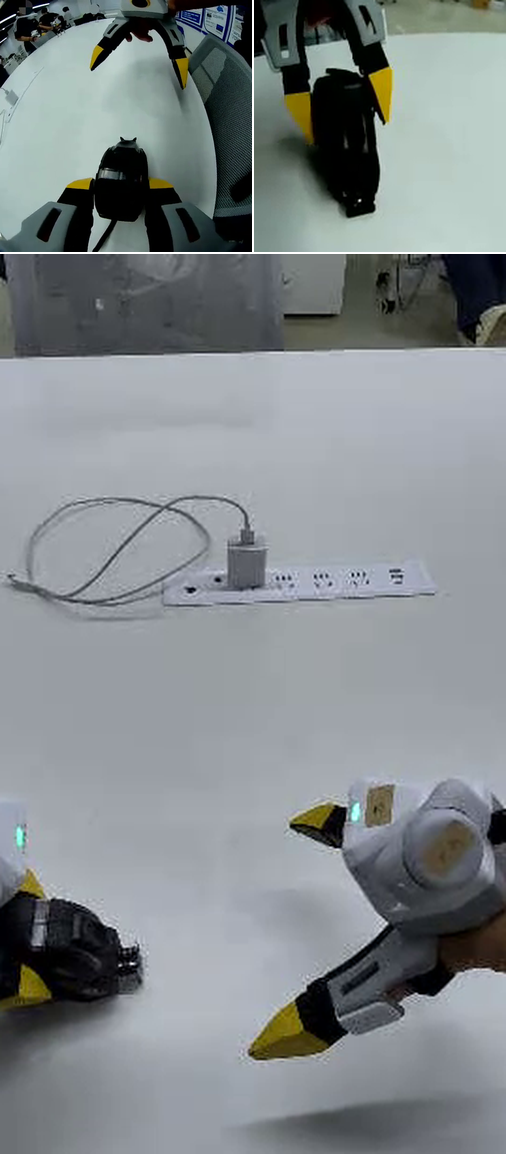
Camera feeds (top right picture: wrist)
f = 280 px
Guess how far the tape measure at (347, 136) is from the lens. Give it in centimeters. 20.0 cm
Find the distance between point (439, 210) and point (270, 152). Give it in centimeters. 17.9 cm
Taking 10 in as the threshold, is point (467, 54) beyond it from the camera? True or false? true
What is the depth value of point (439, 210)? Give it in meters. 0.214 m
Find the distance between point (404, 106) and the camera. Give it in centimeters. 33.8 cm
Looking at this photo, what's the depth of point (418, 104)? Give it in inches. 13.5 in
